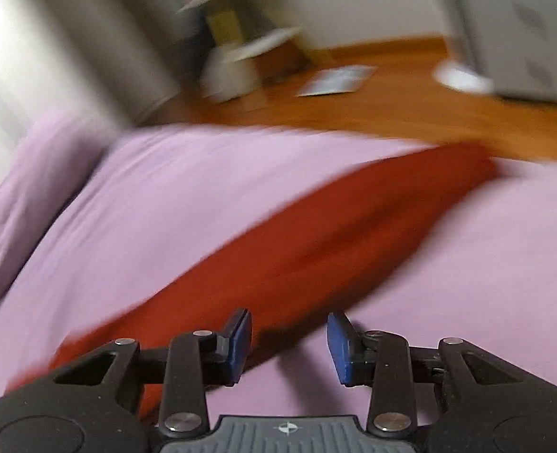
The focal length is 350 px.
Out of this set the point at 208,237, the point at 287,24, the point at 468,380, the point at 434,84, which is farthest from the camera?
the point at 287,24

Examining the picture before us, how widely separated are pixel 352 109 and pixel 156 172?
108.9 cm

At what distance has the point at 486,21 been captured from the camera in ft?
2.641

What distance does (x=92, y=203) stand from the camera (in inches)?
24.21

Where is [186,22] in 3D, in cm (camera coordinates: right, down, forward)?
(-75.0, -164.9, 244.8)

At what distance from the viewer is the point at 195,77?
2134mm

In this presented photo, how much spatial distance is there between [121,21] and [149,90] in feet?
2.823

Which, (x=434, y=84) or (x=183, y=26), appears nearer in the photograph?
(x=434, y=84)

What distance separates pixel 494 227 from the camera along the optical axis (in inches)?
6.89

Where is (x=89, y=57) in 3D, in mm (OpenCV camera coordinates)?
(-1897, -1687, 2873)

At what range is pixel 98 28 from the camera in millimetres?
2887

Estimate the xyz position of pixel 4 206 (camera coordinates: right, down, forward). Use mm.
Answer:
(-701, -55, 703)

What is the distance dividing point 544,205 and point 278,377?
7.23 inches

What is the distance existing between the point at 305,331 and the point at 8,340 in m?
0.593

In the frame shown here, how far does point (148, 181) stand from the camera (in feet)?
1.660

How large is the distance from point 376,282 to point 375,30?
5.677ft

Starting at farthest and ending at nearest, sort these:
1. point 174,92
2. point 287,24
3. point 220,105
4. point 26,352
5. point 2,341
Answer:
point 174,92 > point 220,105 > point 287,24 > point 2,341 > point 26,352

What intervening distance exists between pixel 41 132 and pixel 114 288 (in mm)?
633

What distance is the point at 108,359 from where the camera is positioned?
80 millimetres

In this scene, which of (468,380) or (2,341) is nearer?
(468,380)

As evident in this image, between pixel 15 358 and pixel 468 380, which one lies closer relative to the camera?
pixel 468 380

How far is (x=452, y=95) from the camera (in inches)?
44.86

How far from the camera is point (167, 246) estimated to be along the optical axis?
0.343m
